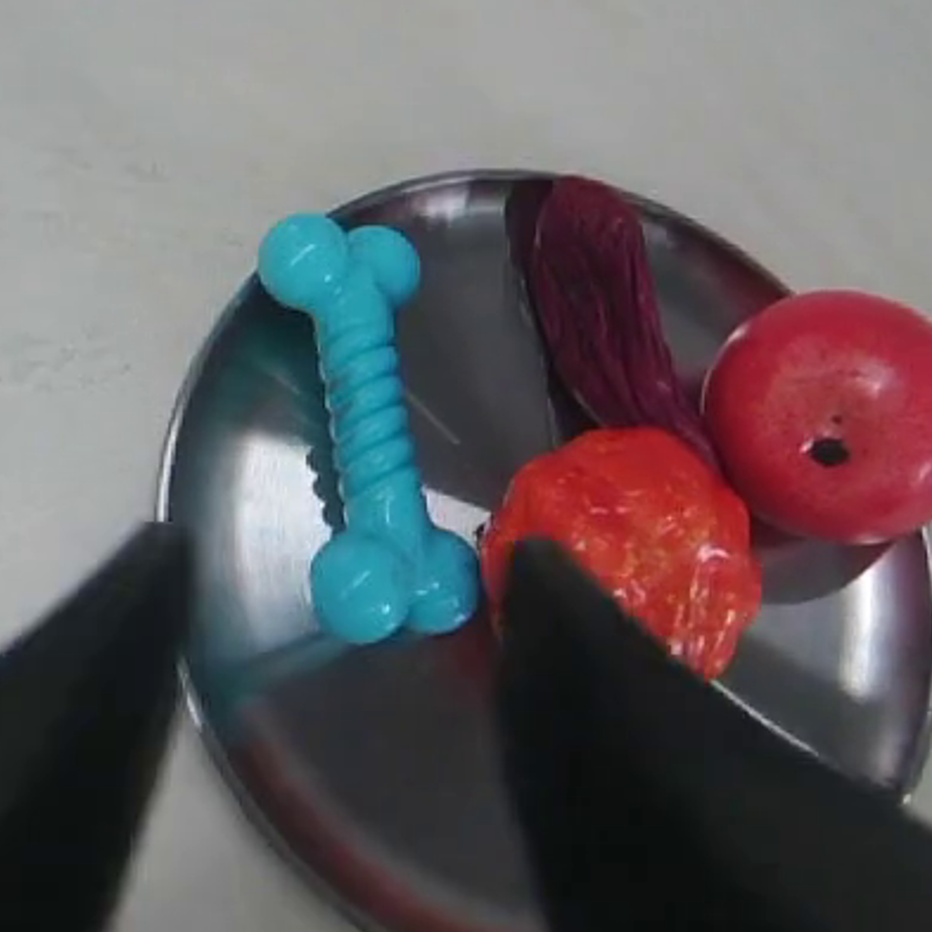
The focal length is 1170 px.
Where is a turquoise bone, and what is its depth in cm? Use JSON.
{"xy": [364, 428], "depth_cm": 35.7}
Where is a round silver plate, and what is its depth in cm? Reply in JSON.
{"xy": [278, 513], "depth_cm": 37.1}
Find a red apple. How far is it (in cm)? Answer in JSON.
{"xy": [843, 413], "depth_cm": 35.7}
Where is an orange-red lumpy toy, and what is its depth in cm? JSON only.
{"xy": [634, 537], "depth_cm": 33.2}
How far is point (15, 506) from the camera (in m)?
0.35
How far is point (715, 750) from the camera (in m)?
0.08
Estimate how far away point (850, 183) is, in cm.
49.6
